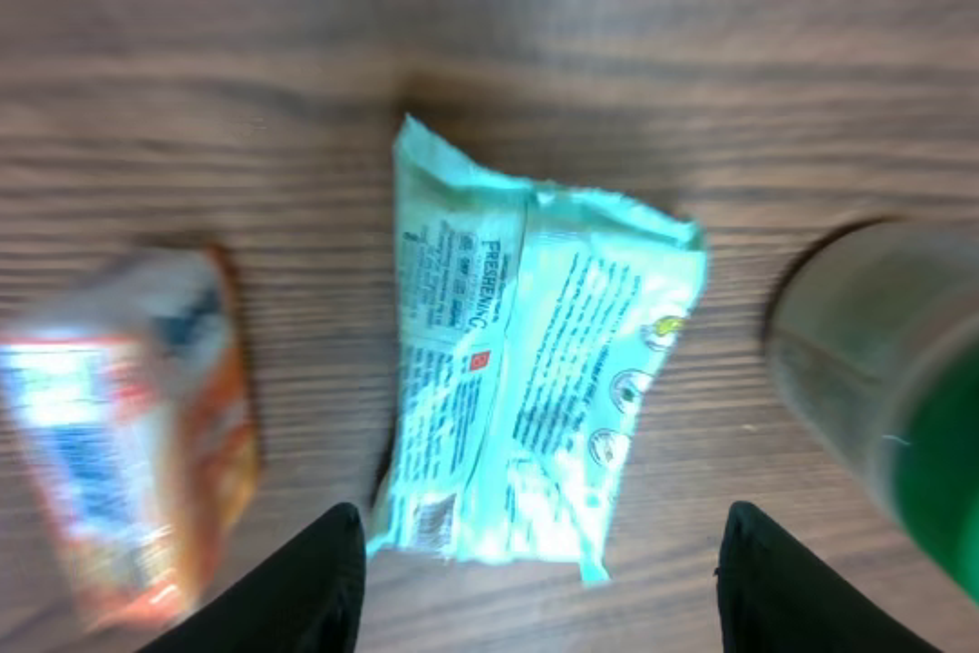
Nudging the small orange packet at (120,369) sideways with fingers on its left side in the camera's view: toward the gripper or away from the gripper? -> toward the gripper
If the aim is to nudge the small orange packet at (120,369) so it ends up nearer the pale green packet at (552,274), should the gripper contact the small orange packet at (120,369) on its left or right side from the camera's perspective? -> left
